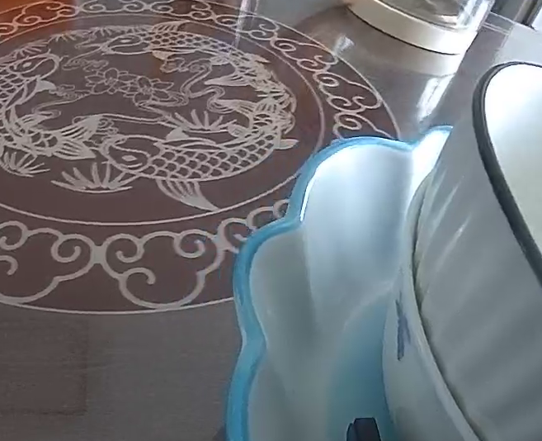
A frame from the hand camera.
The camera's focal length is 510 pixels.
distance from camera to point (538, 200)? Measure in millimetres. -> 119 millimetres
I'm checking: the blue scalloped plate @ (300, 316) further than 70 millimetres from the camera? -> yep
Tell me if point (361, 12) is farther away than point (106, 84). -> yep
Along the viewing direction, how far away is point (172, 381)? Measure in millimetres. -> 188 millimetres
